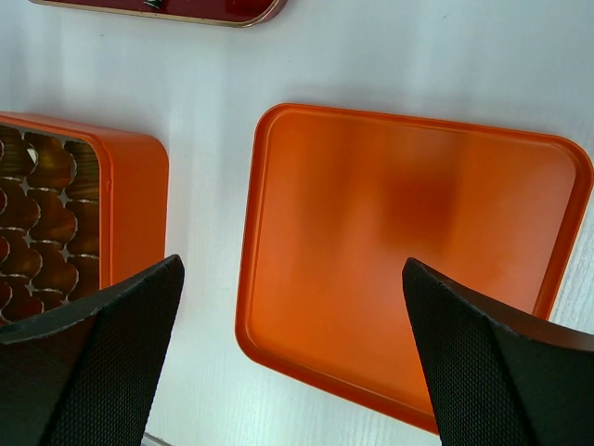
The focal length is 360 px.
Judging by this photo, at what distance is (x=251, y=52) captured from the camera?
23.7 centimetres

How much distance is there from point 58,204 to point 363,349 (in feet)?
0.83

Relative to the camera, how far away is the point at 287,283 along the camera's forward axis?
0.843ft

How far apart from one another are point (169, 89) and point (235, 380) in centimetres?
23.2

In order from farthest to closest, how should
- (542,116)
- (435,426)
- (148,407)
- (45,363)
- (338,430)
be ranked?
(338,430)
(435,426)
(542,116)
(148,407)
(45,363)

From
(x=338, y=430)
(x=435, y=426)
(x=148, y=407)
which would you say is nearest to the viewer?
(x=148, y=407)

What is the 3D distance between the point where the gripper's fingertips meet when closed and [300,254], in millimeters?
99

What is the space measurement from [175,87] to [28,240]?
0.565 feet

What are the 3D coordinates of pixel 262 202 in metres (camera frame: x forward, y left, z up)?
(0.252, 0.025, 0.014)

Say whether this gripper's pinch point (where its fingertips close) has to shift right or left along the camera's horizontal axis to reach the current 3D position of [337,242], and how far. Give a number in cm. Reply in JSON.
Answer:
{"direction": "right", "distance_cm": 2.8}

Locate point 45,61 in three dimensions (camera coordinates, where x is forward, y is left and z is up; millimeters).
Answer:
(312, 219, 139)

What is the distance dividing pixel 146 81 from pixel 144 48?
2.3 centimetres

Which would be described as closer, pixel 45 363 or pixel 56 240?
pixel 45 363

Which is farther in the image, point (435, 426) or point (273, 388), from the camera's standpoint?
point (273, 388)

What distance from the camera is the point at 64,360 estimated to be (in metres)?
0.07

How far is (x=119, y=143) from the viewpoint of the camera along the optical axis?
24.3 cm

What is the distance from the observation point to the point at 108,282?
252 millimetres

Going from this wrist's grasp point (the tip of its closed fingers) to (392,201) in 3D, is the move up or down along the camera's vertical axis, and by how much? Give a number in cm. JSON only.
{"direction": "up", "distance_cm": 3.1}

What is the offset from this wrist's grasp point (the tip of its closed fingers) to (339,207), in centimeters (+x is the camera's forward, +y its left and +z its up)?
(8.2, -2.9, 2.7)

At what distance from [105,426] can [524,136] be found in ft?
0.70

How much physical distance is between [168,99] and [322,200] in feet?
0.46

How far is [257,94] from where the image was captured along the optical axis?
0.24 m

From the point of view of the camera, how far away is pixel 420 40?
197mm

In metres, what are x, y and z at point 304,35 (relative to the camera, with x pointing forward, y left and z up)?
(0.221, -0.004, 0.114)

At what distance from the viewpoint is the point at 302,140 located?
233mm

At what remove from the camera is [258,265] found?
26.3 centimetres

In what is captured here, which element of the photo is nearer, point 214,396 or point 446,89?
point 446,89
